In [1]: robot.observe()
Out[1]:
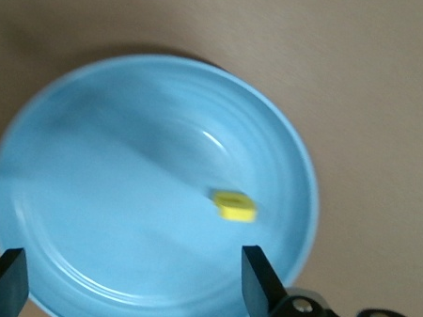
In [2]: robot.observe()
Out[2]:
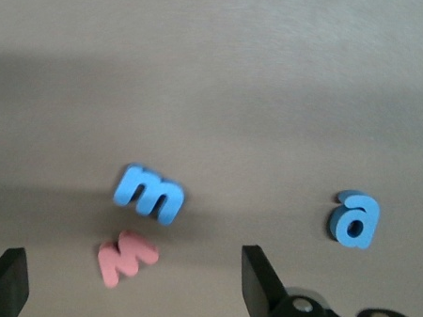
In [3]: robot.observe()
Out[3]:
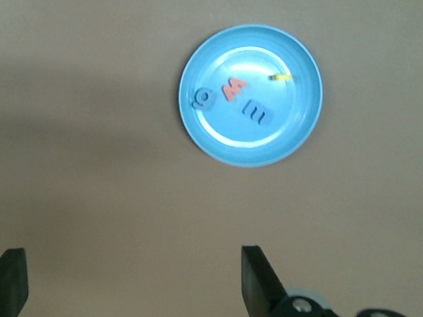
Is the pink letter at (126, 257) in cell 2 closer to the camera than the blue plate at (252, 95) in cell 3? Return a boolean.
true
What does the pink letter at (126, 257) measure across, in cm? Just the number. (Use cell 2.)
2.1
